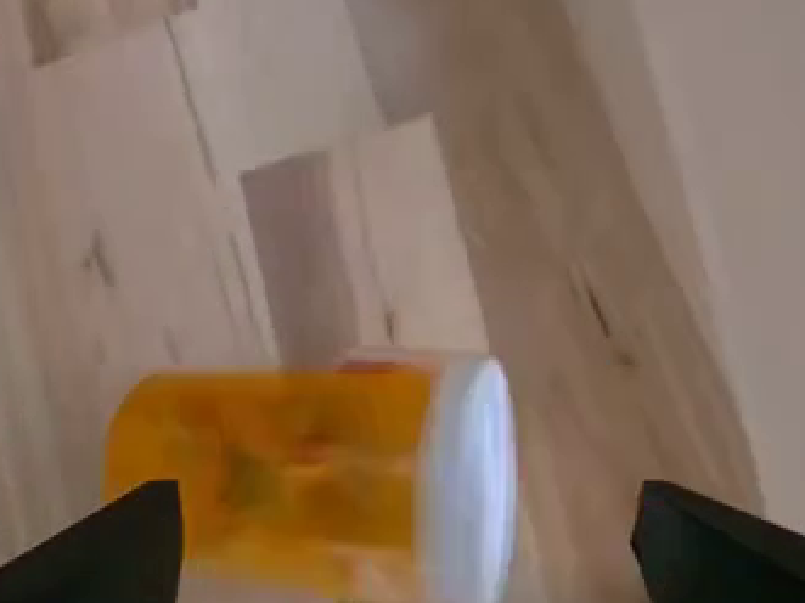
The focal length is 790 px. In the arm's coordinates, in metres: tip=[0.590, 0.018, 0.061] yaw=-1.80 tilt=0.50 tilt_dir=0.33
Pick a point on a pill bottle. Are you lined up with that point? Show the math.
Pill bottle: at (312, 485)
Going straight down, the gripper lands at: (442, 499)
Error right in the image ≈ -0.022 m
Error up in the image ≈ 0.001 m
Image right, in the arm's axes = (cos(yaw), sin(yaw)) = (cos(-1.80), sin(-1.80)) = (-0.227, -0.974)
Image up, in the arm's axes = (-sin(yaw), cos(yaw)) = (0.974, -0.227)
Move = error right × image right + error up × image up = -0.022 × (-0.227, -0.974) + 0.001 × (0.974, -0.227) = (0.006, 0.021) m
Target = tip + move = (0.590, 0.018) + (0.006, 0.021) = (0.596, 0.039) m
Distance to move = √(0.006² + 0.021²) = 0.022 m
Lined up (within 0.02 m)? 0.022 ≥ 0.02, so no
